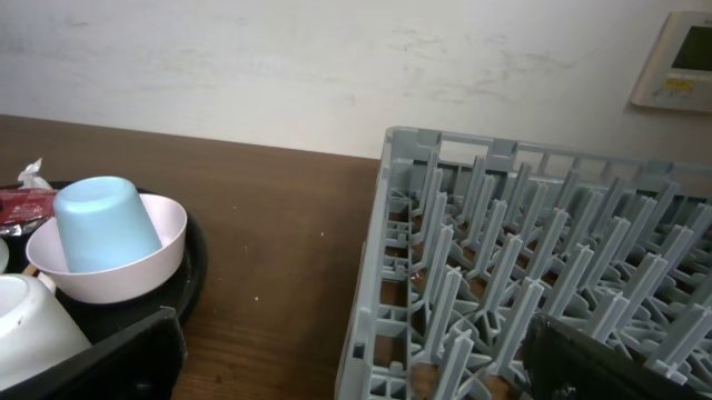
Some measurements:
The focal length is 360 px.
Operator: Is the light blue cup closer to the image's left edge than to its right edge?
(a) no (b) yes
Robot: b
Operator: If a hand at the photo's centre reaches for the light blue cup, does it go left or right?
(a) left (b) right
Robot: a
